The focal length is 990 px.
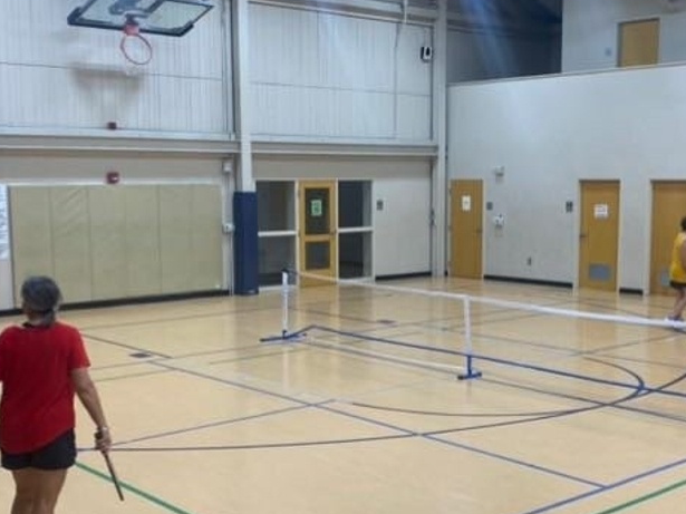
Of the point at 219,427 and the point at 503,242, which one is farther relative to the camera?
the point at 503,242

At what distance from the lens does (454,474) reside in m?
7.26

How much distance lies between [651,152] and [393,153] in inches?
221

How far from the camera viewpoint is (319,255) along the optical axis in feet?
67.8

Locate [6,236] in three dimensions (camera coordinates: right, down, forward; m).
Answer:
(-5.38, -0.31, 16.17)

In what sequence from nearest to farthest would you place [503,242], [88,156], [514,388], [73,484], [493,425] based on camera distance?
[73,484] < [493,425] < [514,388] < [88,156] < [503,242]

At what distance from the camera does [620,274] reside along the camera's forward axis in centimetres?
1891

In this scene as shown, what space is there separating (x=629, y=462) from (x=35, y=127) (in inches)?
471

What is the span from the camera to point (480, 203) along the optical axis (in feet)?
71.1

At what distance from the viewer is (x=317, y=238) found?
804 inches

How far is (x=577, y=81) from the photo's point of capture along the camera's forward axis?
19382 millimetres

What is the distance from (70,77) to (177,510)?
11.7 metres

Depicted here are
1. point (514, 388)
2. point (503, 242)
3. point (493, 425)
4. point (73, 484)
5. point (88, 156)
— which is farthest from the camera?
point (503, 242)

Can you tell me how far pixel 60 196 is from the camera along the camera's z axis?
54.9ft

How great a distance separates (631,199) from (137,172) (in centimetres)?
919

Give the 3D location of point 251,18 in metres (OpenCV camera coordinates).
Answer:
(-1.71, -4.49, 18.85)

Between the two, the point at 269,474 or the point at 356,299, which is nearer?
the point at 269,474

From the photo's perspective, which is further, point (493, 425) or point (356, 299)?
point (356, 299)

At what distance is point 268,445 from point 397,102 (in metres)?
14.2

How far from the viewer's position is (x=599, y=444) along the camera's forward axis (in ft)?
26.3

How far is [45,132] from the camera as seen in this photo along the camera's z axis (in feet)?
53.6

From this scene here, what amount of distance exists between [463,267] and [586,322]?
7.31m

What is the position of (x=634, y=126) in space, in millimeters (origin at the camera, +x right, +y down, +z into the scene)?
(5526, -2476, 18484)
